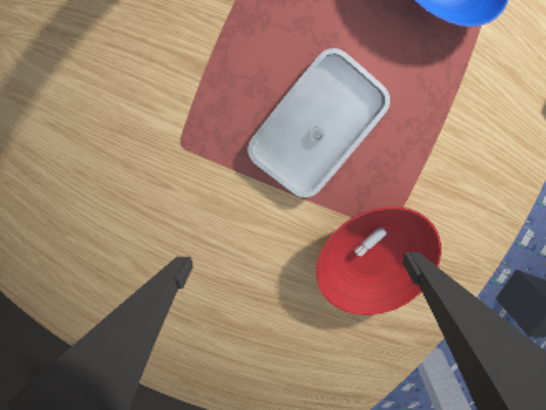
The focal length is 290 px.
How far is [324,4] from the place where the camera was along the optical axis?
0.269 metres

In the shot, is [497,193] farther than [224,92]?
Yes

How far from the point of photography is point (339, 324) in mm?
436

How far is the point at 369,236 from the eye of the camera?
1.182 feet

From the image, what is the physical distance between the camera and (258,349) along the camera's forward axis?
18.47 inches

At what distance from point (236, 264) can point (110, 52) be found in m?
0.335

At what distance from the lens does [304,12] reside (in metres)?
0.275

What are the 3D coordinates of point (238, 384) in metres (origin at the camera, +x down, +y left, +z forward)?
(0.367, 0.078, 0.519)

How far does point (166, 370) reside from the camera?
524mm

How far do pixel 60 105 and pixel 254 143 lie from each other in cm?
30.5

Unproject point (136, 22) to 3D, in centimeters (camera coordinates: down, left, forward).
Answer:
(-22.0, 17.9, 28.8)

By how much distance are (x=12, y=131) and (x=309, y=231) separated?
526 millimetres

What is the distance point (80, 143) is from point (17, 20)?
0.880ft

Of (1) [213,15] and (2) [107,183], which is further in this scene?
(2) [107,183]

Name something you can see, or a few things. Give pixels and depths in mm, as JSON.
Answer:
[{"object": "plug", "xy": [370, 241], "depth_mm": 357}, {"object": "tray", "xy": [327, 108], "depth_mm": 312}]

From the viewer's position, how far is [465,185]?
33.8 centimetres

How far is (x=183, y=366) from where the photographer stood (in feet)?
1.672

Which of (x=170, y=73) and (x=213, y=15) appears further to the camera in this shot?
(x=170, y=73)
